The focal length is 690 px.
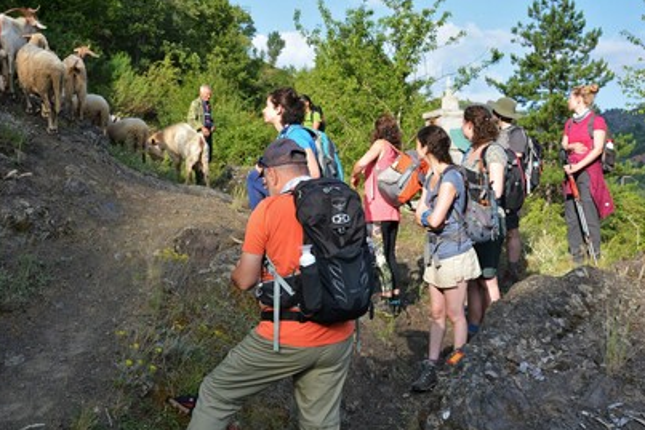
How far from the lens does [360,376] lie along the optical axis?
20.2 ft

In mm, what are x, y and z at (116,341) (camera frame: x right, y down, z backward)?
(-1560, 955, -5139)

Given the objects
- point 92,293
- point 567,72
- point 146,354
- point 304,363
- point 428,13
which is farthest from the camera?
point 567,72

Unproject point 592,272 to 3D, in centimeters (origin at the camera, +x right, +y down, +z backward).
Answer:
(256, 55, -654)

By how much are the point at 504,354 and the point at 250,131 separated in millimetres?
15167

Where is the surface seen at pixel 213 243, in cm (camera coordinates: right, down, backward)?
(-116, 31, -732)

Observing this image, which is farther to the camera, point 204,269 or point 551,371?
point 204,269

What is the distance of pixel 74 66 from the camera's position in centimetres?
1023

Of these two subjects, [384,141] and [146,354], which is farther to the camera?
[384,141]

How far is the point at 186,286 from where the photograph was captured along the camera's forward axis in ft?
20.3

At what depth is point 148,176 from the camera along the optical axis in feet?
37.4

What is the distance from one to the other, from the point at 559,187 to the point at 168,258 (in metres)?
25.7

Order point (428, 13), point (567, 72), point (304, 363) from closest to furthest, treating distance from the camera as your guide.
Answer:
point (304, 363) < point (428, 13) < point (567, 72)

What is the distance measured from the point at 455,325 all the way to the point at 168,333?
7.46ft

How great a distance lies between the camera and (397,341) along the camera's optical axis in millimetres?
7166

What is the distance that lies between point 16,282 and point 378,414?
3.13 metres

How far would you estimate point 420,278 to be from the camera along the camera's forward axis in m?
8.99

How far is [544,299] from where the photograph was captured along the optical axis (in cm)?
608

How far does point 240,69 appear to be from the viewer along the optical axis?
89.7 feet

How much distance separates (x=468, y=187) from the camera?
578cm

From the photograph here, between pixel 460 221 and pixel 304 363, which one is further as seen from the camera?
pixel 460 221

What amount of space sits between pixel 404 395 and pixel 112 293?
8.77 feet

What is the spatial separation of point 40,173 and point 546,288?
18.5 feet
